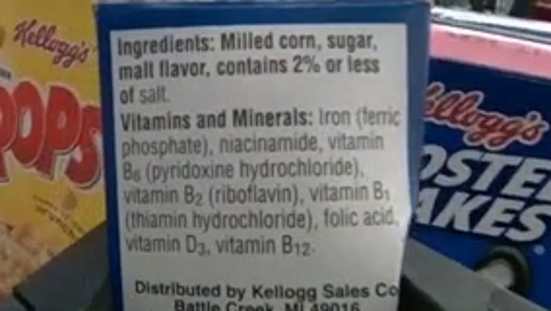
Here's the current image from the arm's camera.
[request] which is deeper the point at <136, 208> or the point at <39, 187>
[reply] point at <39, 187>
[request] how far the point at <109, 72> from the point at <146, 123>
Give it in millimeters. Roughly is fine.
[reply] 8
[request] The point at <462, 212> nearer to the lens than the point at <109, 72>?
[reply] no
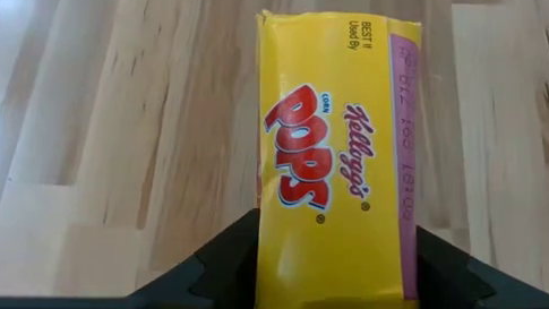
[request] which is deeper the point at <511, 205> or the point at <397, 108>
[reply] point at <511, 205>
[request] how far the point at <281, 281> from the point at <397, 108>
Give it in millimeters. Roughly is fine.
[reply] 41
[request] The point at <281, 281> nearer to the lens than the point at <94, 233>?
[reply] yes
